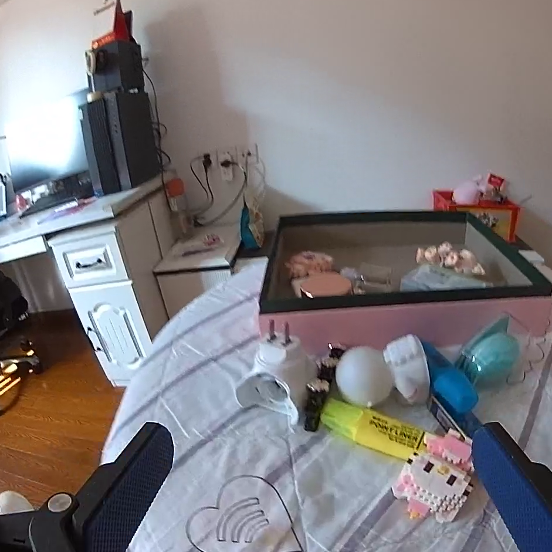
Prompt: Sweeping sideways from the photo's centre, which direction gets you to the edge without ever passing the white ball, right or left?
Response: Left.

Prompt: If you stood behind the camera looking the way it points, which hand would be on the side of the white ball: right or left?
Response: Right.

